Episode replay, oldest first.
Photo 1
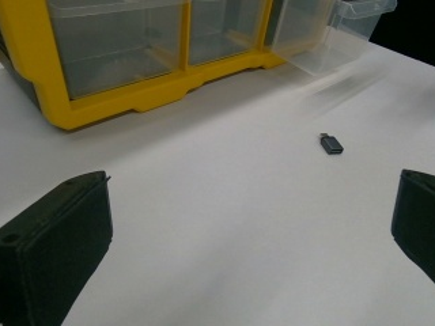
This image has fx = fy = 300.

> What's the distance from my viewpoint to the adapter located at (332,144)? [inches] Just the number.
10.7
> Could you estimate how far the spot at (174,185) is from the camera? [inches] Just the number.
8.6
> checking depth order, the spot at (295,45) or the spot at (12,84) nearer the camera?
spot at (12,84)
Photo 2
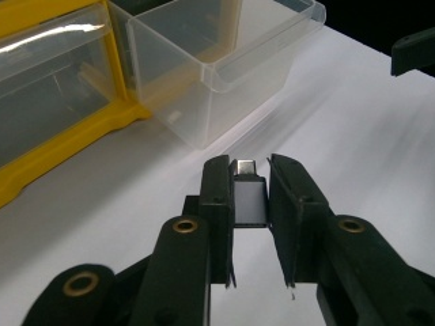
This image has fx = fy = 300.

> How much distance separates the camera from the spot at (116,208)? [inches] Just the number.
8.4
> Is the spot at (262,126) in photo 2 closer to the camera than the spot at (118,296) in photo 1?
No.
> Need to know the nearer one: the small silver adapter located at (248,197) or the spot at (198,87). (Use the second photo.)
small silver adapter located at (248,197)
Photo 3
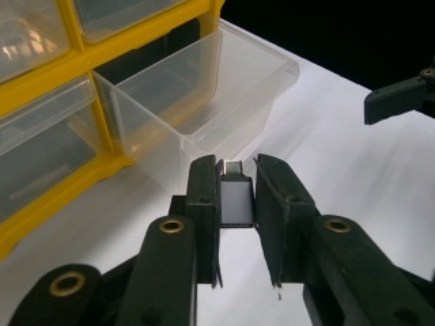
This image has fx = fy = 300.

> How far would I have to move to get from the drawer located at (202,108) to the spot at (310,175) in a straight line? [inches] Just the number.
5.0
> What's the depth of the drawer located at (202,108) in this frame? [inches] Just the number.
12.1
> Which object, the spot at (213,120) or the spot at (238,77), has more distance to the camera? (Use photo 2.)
spot at (213,120)
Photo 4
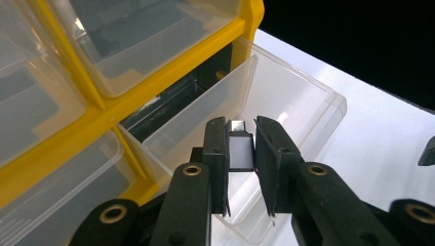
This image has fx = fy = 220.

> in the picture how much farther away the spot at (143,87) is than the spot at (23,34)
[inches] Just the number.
1.9
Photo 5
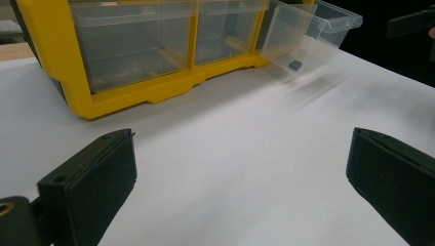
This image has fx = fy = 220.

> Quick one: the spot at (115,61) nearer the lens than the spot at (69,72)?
No.
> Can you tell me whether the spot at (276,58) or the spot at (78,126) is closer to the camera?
spot at (78,126)
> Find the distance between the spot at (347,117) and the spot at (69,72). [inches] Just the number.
12.6
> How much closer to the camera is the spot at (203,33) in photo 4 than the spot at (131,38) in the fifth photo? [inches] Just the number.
2.2
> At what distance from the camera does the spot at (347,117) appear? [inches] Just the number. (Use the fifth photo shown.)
11.8
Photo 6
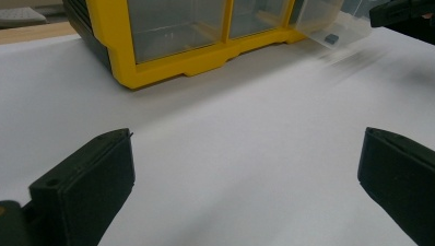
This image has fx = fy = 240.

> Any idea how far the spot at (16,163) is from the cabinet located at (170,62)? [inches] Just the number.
5.9
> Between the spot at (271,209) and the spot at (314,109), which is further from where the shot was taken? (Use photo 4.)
spot at (314,109)
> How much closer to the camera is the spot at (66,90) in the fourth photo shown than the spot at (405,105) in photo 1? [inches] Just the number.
10.5
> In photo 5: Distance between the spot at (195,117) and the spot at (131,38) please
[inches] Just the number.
3.9
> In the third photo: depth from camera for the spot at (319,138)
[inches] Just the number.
12.6
